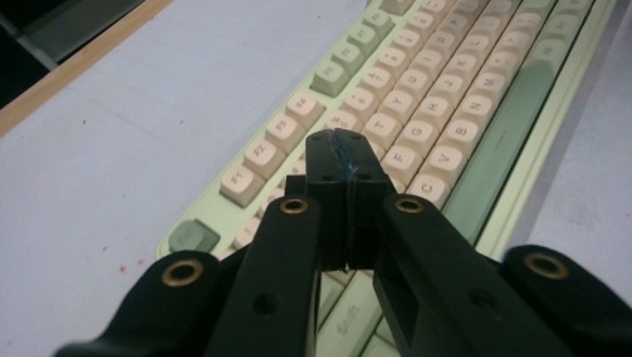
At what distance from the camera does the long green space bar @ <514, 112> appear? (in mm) I'd estimate 163 mm.
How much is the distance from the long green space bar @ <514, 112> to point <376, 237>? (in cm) 12.6 cm or so.
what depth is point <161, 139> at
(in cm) 25.5 cm.
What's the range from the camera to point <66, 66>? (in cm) It's about 39.0 cm away.
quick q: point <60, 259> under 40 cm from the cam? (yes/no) yes
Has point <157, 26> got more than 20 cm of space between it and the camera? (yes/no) yes
